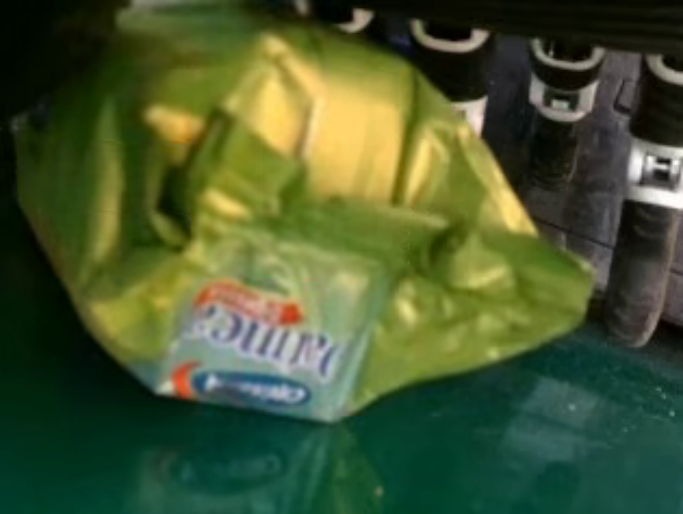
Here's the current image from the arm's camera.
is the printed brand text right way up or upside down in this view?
upside down
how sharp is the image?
soft and somewhat blurry
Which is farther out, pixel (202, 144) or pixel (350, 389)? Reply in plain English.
Pixel (350, 389), by depth.
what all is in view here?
A crumpled green plastic wrapper with a printed label, a glossy dark green surface, and a row of black and silver parts behind it.
